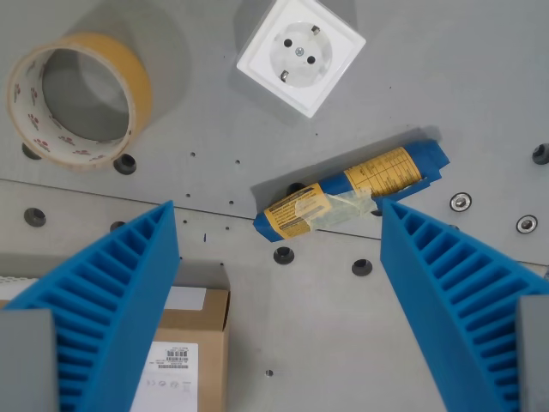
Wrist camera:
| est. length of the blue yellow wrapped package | 15.2 cm |
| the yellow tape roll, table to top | 5.1 cm |
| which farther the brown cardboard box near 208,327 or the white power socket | the brown cardboard box |
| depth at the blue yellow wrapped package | 38.8 cm |
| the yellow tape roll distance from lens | 36.6 cm |
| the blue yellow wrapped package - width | 3.6 cm |
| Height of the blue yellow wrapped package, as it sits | 3.5 cm |
